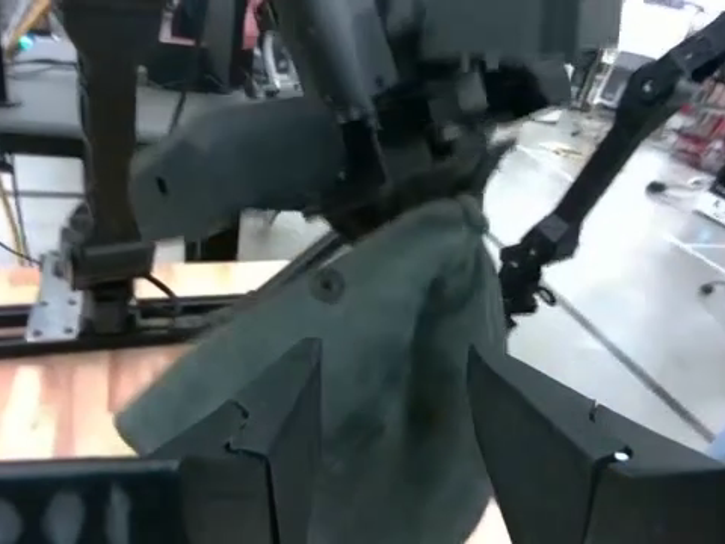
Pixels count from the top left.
> Tell me the distance between the camera and the spot at pixel (x=626, y=395). Answer in cm.
Approximately 211.0 cm
> what depth is the spot at pixel (x=299, y=358) at
Answer in cm.
Approximately 9.3 cm
> Does the spot at pixel (x=369, y=476) or the spot at pixel (x=133, y=256) sit farther from the camera?
The spot at pixel (x=133, y=256)
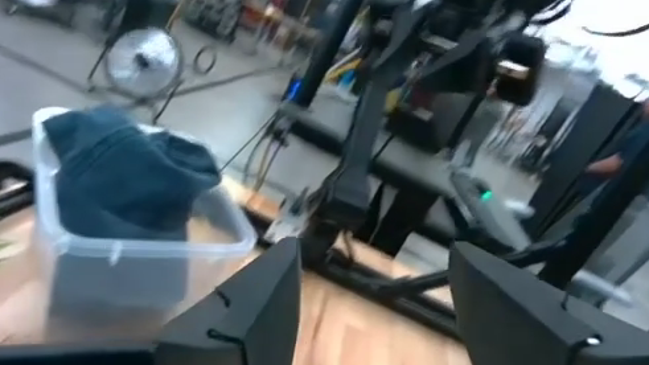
> Tell me the distance between the camera and the spot at pixel (x=132, y=66). Answer in cm.
Approximately 318.4 cm
> what depth is the spot at pixel (x=493, y=347) at
Answer in cm.
Approximately 8.0 cm
> Does the spot at pixel (x=287, y=349) or the spot at pixel (x=197, y=257) sit farther from the camera?
The spot at pixel (x=197, y=257)
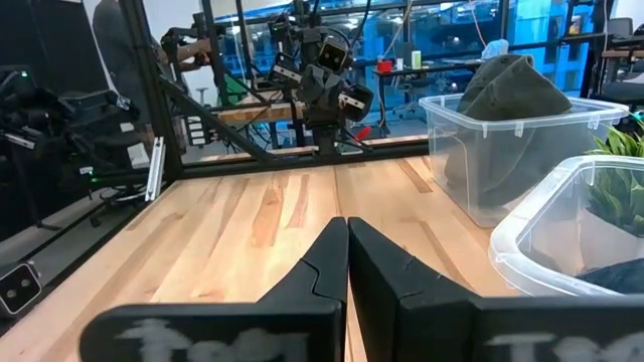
> Tell me the distance between the camera and the spot at pixel (x=562, y=200). Answer in cm.
Approximately 21.6 cm
> what depth is the spot at pixel (x=357, y=150) at
Answer in cm.
Approximately 79.1 cm
> Does the spot at pixel (x=446, y=290) or the spot at pixel (x=334, y=202) sit farther from the camera?
The spot at pixel (x=334, y=202)
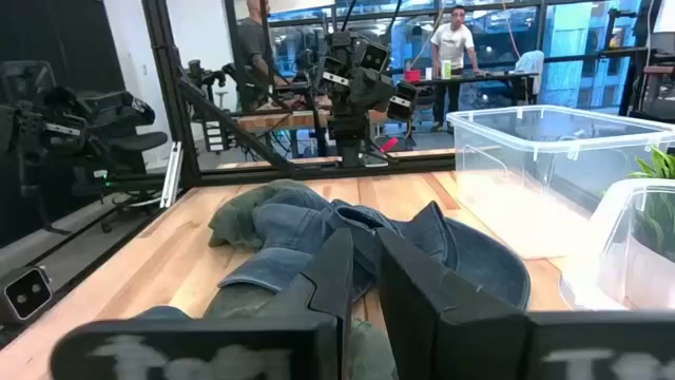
> Tell me the distance between the camera and the spot at pixel (x=357, y=69). Answer in cm.
Approximately 59.7 cm
> what depth is the spot at pixel (x=464, y=230) at
Answer in cm.
Approximately 42.1 cm
> Does the spot at pixel (x=155, y=267) or the spot at pixel (x=653, y=271) sit farther from the camera?
The spot at pixel (x=155, y=267)
